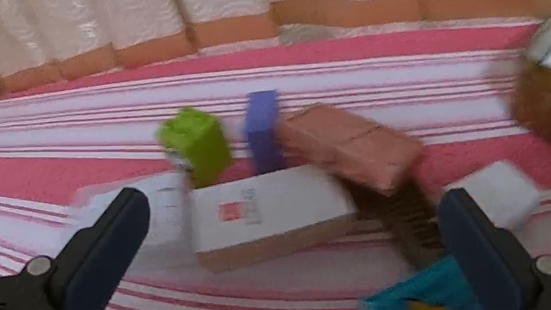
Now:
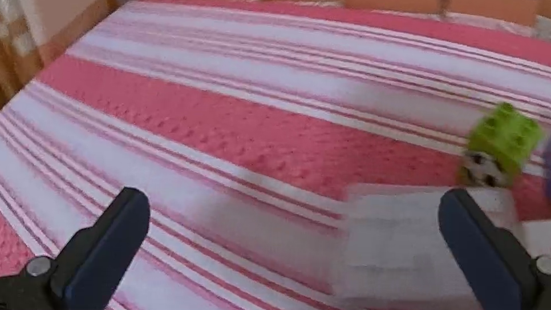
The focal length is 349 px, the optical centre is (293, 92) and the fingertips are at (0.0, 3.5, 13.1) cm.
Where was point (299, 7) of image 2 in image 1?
[91, 79]
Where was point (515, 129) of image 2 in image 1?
[187, 124]
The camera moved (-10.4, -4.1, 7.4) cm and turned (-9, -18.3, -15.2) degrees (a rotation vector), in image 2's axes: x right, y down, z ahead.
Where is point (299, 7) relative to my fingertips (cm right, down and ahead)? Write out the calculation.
Match in image 1: (91, 79)
Lens distortion: too large to triangulate
Depth: about 34.4 cm
Right of the camera = (x - centre x) * depth / focal length = (299 - 293) * 34.4 / 349 = 0.6 cm
Down from the camera = (y - centre y) * depth / focal length = (7 - 92) * 34.4 / 349 = -8.4 cm
Offset = (right, down, depth) - fingertips = (0.6, -8.4, 34.4) - (0.0, 3.5, 13.1) = (0.6, -11.9, 21.3) cm
Would closing now pinch that exact spot? no
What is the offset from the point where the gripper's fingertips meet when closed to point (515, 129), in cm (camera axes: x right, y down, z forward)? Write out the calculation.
Match in image 1: (187, 124)
Lens distortion: too large to triangulate
Depth: about 14.6 cm
Right of the camera: about 10.9 cm
Down from the camera: about 1.8 cm
Offset = (right, down, depth) - fingertips = (10.9, 1.8, 14.6) - (0.0, 3.5, 13.1) = (10.9, -1.7, 1.5) cm
Would closing now pinch that exact spot? no
